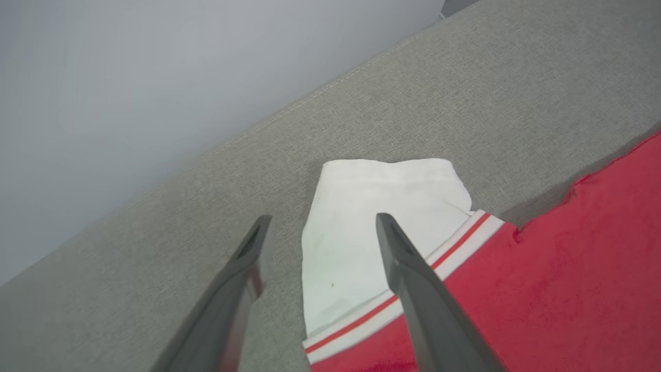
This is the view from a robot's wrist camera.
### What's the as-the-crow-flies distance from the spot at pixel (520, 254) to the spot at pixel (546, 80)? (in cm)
16.0

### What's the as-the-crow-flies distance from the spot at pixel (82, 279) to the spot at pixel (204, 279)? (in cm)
10.9

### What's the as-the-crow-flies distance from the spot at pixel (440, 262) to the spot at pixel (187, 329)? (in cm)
16.2

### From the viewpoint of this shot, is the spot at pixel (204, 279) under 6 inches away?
no

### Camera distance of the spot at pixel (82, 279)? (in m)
0.196

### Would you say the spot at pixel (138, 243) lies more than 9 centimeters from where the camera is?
yes

